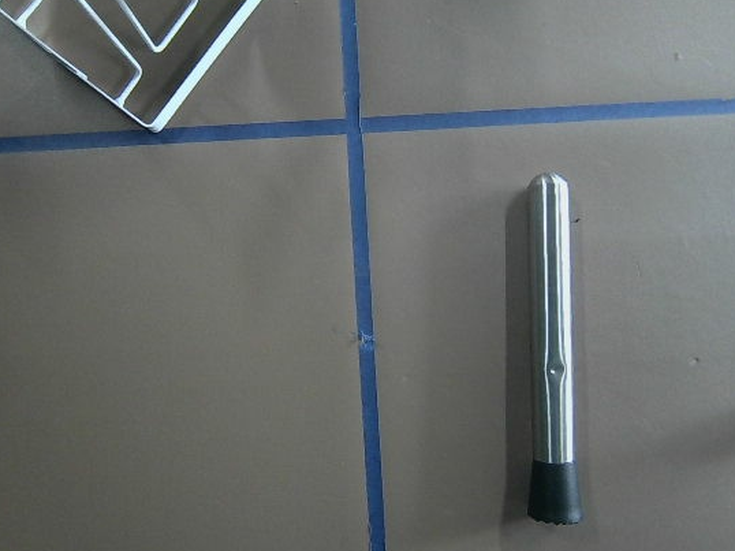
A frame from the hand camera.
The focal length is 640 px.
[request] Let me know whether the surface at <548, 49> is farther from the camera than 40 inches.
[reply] nope
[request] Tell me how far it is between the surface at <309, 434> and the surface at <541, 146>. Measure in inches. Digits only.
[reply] 9.1
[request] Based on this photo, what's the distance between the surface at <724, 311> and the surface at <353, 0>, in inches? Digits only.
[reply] 12.0
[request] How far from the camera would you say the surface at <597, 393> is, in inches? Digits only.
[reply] 15.7
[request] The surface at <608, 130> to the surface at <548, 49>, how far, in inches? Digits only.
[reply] 2.5
